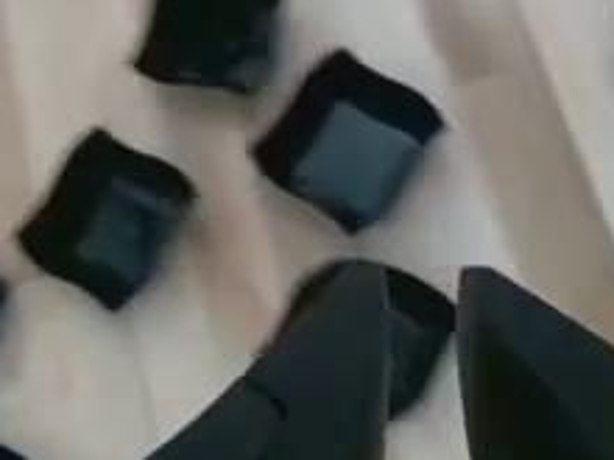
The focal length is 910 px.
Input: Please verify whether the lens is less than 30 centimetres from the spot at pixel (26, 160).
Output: nope
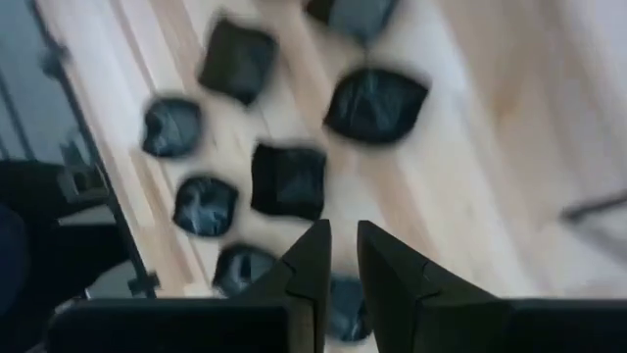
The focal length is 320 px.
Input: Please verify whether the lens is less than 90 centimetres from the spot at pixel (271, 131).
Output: yep
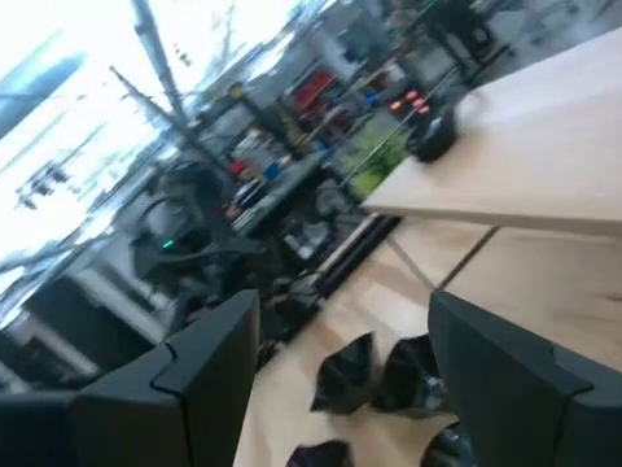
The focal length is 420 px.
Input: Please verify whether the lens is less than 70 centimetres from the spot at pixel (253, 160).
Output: nope
